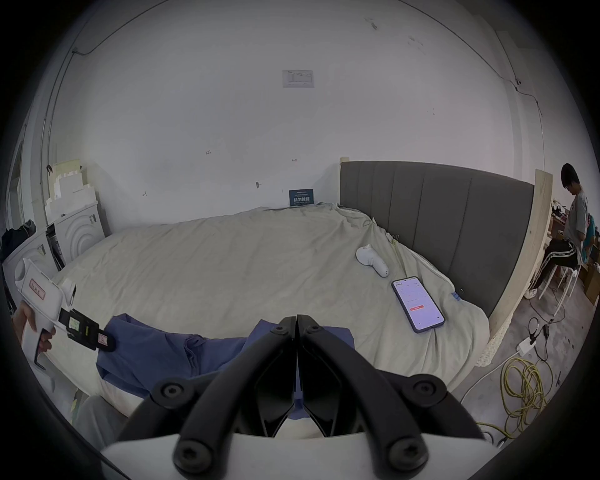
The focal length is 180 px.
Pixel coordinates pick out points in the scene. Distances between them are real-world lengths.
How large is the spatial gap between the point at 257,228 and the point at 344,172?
2.183 feet

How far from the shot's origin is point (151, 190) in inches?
41.63

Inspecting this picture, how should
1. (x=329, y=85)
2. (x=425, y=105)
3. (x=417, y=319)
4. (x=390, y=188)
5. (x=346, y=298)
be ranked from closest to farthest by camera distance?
(x=417, y=319) → (x=346, y=298) → (x=390, y=188) → (x=329, y=85) → (x=425, y=105)

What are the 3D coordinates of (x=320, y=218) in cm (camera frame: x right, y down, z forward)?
(10.1, -11.1, 88.0)

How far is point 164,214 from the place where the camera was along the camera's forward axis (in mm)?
1151

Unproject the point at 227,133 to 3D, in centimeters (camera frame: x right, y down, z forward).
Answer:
(-50.8, -74.4, 102.3)

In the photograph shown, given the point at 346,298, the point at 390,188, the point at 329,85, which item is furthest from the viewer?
the point at 329,85

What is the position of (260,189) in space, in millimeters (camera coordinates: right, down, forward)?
(-282, -362, 1217)

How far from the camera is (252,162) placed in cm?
113.2

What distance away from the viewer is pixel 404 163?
0.501 metres

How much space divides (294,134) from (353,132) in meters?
0.445

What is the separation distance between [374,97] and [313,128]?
1.973 feet

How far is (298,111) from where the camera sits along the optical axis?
1.032 meters

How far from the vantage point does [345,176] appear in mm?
1057

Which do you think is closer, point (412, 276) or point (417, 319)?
point (417, 319)

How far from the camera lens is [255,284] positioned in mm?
456

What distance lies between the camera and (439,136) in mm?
1183

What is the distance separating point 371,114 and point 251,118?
2.950ft

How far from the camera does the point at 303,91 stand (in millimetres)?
972

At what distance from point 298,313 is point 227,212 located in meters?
1.085

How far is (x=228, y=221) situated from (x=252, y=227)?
23.5 centimetres

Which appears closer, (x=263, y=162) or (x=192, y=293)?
(x=192, y=293)

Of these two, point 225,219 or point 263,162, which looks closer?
point 225,219
